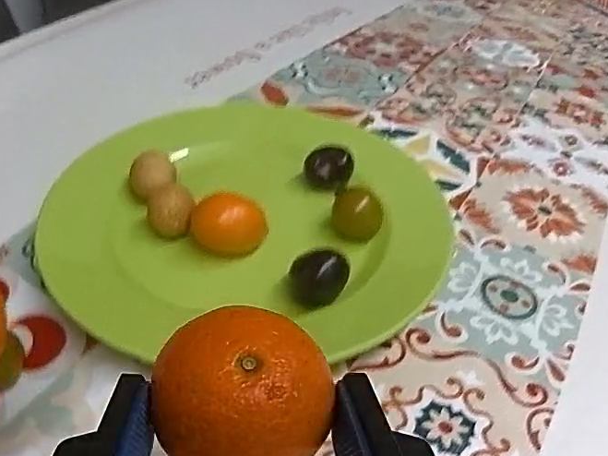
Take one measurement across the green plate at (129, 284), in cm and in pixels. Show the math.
Actual span ≈ 21.9 cm
Edges: (36, 231), (453, 233)
Span in pixels = √((453 - 36)² + (233 - 231)²) = 417 px
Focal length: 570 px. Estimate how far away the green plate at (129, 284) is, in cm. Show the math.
Distance = focal length × actual span / span in pixels = 570 × 21.9 / 417 = 29.9 cm
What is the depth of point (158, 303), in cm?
26.3
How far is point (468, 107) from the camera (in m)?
0.44
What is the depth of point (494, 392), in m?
0.23
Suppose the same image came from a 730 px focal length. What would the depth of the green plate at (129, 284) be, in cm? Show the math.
Distance = focal length × actual span / span in pixels = 730 × 21.9 / 417 = 38.3 cm
